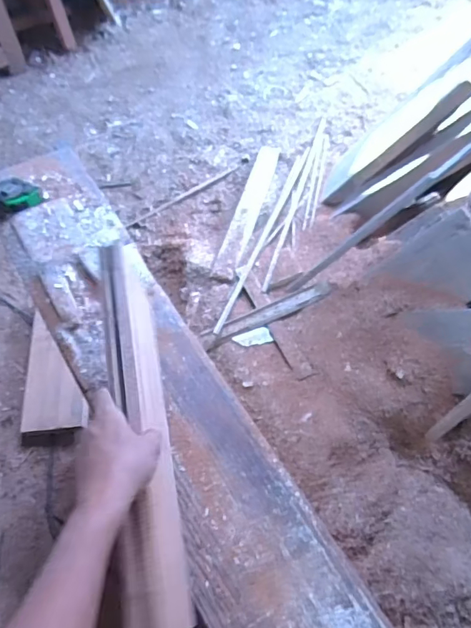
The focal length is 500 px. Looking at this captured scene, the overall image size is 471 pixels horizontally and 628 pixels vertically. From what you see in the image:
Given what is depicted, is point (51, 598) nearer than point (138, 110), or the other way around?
point (51, 598)

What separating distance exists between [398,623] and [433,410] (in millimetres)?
441

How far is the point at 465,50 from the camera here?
1.305 m

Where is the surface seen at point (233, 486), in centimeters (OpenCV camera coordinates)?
(-0.3, 24.6, 71.1)

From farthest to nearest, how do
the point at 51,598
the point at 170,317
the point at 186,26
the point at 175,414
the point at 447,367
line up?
the point at 186,26, the point at 447,367, the point at 170,317, the point at 175,414, the point at 51,598

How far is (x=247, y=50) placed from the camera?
2.204 metres

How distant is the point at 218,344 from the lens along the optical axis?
133.8 cm

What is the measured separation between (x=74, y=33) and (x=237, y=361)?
165.2cm

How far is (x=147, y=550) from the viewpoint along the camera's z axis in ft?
1.624

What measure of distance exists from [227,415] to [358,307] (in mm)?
602

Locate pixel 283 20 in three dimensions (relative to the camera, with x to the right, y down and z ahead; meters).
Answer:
(0.223, -1.354, 2.307)

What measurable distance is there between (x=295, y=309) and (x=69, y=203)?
2.145ft

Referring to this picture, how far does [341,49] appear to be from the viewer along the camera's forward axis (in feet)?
7.337

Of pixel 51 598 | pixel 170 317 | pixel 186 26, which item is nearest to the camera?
pixel 51 598

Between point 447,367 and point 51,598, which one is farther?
point 447,367

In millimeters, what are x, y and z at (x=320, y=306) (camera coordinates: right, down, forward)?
(227, -21, 1332)

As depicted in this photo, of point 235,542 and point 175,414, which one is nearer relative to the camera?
point 235,542

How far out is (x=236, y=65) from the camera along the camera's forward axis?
2157mm

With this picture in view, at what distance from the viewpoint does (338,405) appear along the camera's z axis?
119.7 cm

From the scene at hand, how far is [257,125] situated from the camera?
197.5cm

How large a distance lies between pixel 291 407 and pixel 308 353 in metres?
0.150

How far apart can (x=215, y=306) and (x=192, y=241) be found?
1.045ft

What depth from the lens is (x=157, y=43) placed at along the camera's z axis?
216.4 centimetres
